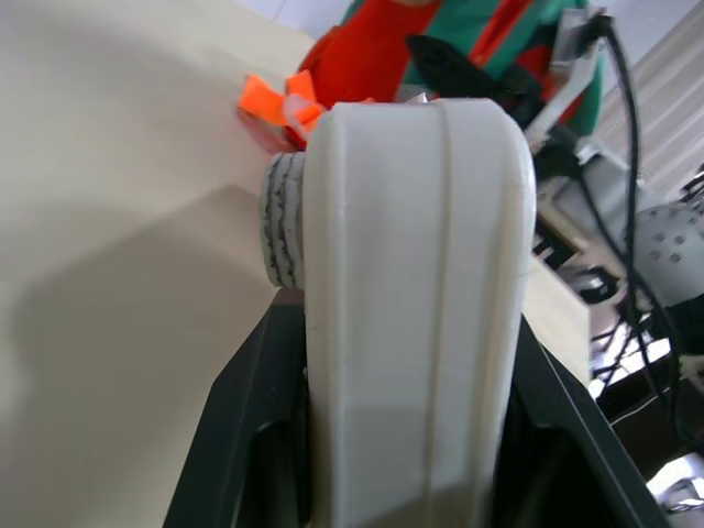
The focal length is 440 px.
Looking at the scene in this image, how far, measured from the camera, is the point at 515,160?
2.33 inches

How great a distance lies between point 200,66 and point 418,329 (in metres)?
0.424

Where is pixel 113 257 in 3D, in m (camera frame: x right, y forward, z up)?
(-0.106, 0.192, 0.003)

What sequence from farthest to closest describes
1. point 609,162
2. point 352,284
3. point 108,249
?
point 609,162
point 108,249
point 352,284

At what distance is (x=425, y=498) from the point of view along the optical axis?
6.1cm

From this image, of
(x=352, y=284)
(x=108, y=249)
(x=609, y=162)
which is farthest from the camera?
(x=609, y=162)

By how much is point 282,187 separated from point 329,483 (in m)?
0.046

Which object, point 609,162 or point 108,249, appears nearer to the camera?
point 108,249

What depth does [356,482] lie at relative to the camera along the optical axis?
6.0 centimetres

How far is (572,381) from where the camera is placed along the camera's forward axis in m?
0.064

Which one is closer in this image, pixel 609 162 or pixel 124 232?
pixel 124 232

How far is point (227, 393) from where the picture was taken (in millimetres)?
62

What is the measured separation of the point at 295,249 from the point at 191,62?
1.325 feet

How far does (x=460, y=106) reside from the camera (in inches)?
2.49

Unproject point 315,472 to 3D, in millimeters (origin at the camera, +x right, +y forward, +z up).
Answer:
(-5, 62, -30)

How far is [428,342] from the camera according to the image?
0.059m

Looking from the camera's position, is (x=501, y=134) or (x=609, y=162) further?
(x=609, y=162)

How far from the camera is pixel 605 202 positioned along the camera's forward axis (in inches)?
11.26

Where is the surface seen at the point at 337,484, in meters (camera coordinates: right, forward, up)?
(-0.002, 0.061, -0.031)

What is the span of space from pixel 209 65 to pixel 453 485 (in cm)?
44.8

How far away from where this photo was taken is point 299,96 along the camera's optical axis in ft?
1.211

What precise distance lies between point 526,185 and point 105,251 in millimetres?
189

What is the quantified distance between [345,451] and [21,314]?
0.149m
